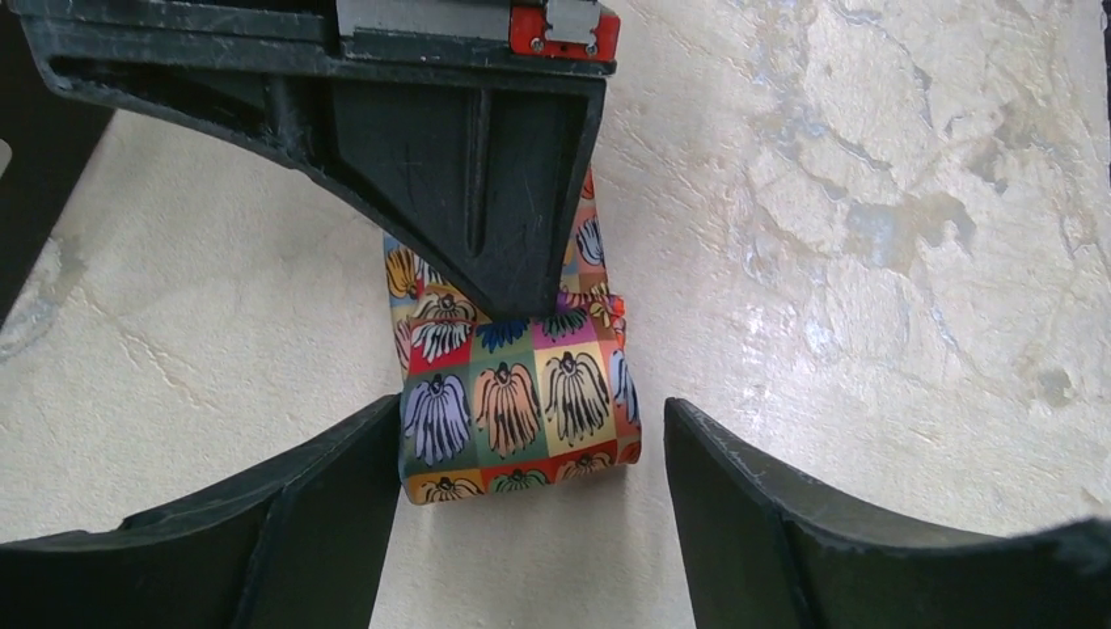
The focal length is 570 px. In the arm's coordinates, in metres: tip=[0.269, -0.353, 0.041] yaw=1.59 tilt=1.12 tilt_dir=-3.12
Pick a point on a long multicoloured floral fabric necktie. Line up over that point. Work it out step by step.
Long multicoloured floral fabric necktie: pixel (519, 396)
Going straight down, the gripper lands at: (534, 409)
Offset right in the picture ≈ -0.003 m
Offset up in the picture ≈ 0.001 m
Picture right, in the arm's axes = (cos(yaw), sin(yaw)) = (cos(1.59), sin(1.59)) = (-0.019, 1.000)
Picture up, in the arm's axes = (-sin(yaw), cos(yaw)) = (-1.000, -0.019)
Move = offset right × picture right + offset up × picture up = -0.003 × (-0.019, 1.000) + 0.001 × (-1.000, -0.019) = (-0.001, -0.003) m
New position = tip + move = (0.269, -0.353) + (-0.001, -0.003) = (0.268, -0.356) m
Length of the move = √((-0.001)² + (-0.003)²) = 0.003 m
Lined up before moving (within 0.02 m)? 0.003 < 0.02, so yes
